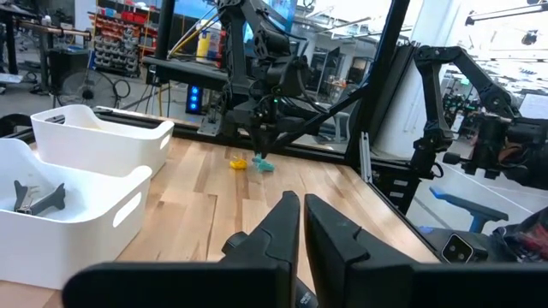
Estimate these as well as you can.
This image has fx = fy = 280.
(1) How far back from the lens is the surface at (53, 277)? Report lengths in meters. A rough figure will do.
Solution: about 0.24 m
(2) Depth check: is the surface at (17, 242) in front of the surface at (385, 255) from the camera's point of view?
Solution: no
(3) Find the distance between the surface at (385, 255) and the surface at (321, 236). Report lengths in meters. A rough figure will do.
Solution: about 0.02 m
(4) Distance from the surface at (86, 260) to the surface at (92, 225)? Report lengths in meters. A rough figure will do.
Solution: about 0.04 m
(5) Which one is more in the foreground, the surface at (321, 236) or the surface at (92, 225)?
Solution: the surface at (321, 236)
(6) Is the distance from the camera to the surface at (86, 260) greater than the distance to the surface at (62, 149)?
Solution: no
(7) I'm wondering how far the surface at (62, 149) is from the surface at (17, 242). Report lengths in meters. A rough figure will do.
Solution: about 0.22 m
